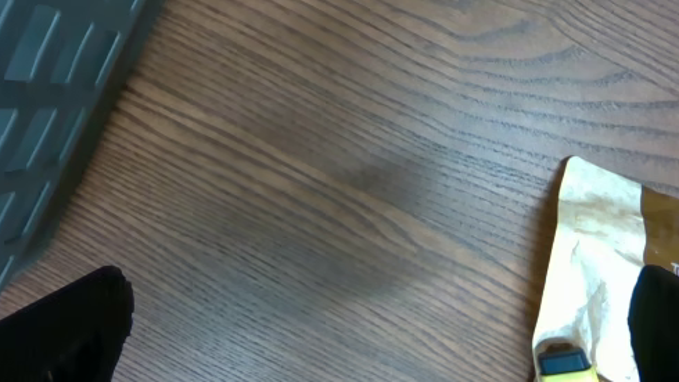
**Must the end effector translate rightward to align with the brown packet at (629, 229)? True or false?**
true

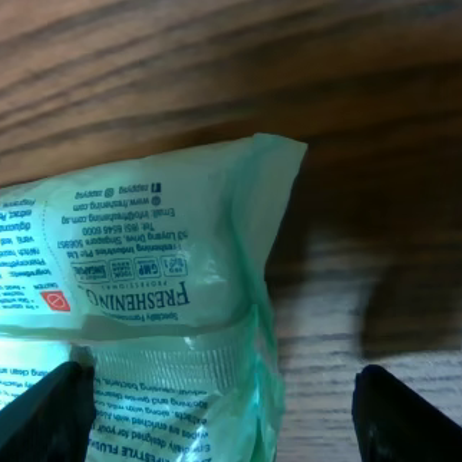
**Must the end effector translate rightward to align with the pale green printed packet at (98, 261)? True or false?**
false

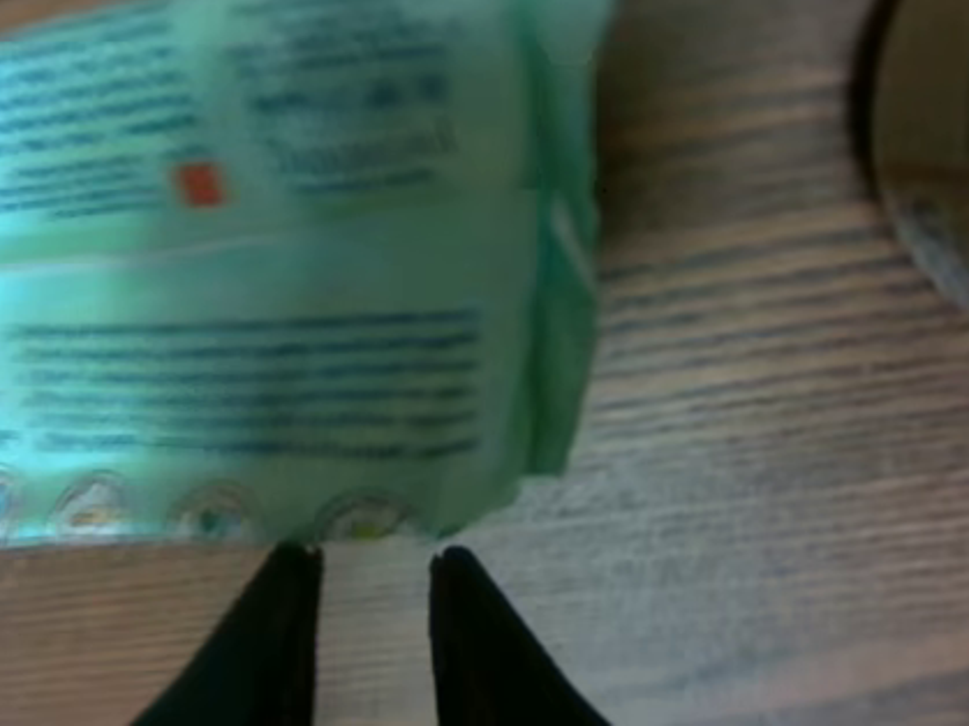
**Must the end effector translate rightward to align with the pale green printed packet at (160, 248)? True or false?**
false

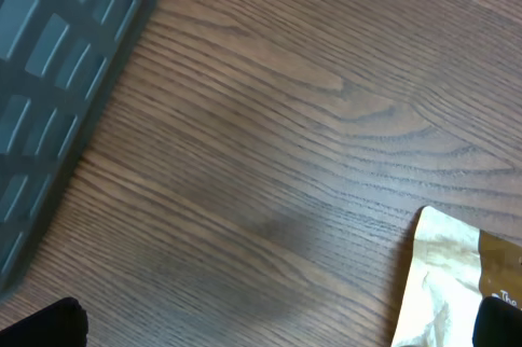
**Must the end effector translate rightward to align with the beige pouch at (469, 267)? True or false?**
true

